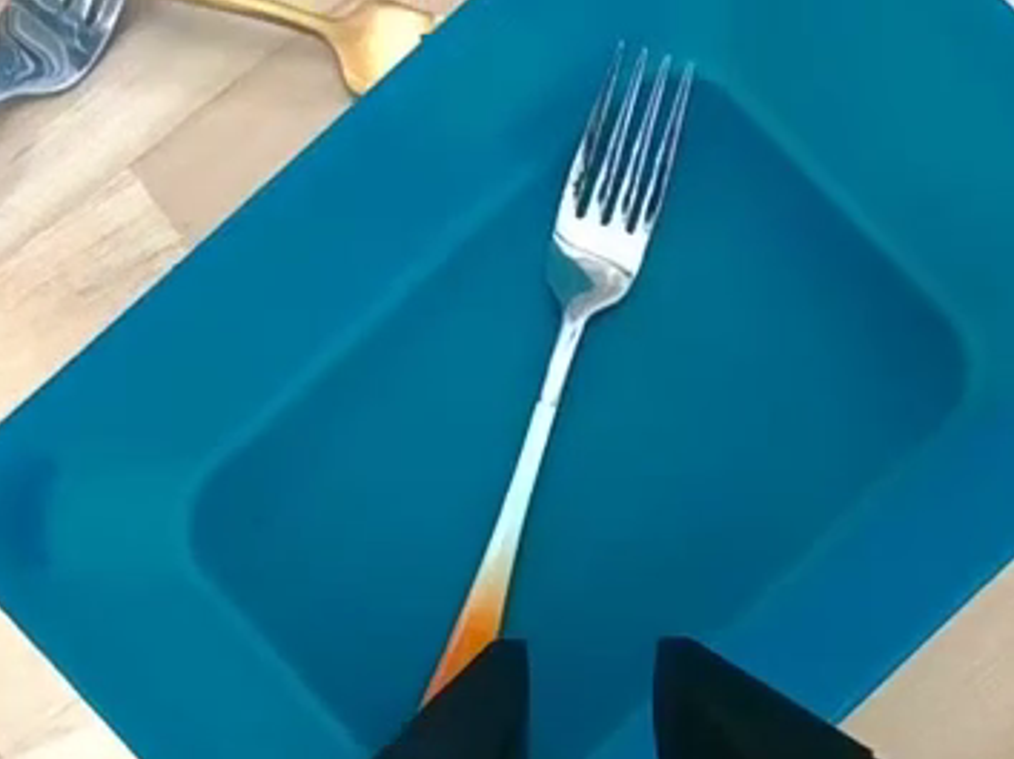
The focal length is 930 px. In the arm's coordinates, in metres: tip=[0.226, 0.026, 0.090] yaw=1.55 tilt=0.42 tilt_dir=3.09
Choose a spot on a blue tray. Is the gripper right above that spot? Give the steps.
Blue tray: pixel (1009, 305)
Where the gripper would land: (542, 629)
Error right in the picture ≈ 0.099 m
Error up in the picture ≈ 0.068 m
Picture right, in the arm's axes = (cos(yaw), sin(yaw)) = (cos(1.55), sin(1.55)) = (0.021, 1.000)
Picture up, in the arm's axes = (-sin(yaw), cos(yaw)) = (-1.000, 0.021)
Move = error right × picture right + error up × picture up = 0.099 × (0.021, 1.000) + 0.068 × (-1.000, 0.021) = (-0.066, 0.100) m
Goal = tip + move = (0.226, 0.026) + (-0.066, 0.100) = (0.160, 0.126) m
Length of the move = √((-0.066)² + 0.100²) = 0.120 m
Lined up (within 0.02 m)? 0.120 ≥ 0.02, so no
